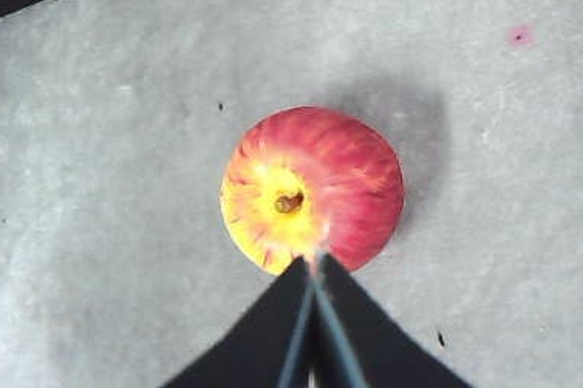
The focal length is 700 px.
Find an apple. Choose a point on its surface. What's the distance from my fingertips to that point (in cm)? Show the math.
Where the fingertips would meet: at (316, 273), depth ≈ 13.4 cm
Apple: at (313, 186), depth ≈ 26.9 cm
Forward = object depth - fingertip depth = 26.9 - 13.4 = 13.5 cm
Right of the fingertips ≈ -0.1 cm
Down from the fingertips ≈ -0.7 cm
Distance = √(forward² + right² + down²) = √(13.5² + (-0.1)² + (-0.7)²) = 13.5 cm
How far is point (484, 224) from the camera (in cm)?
29.7
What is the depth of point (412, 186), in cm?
31.6
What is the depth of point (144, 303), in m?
0.39
